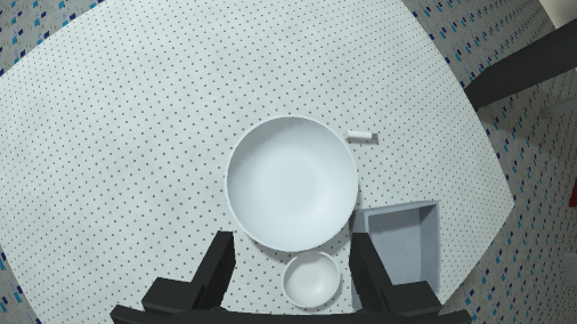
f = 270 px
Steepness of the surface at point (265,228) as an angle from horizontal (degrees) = 44
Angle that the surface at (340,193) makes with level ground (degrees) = 45
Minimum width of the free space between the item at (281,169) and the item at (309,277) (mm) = 12
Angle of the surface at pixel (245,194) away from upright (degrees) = 53
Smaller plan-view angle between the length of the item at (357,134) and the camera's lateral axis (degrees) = 1
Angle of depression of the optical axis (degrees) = 75
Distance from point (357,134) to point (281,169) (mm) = 120
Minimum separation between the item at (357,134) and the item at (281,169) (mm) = 33
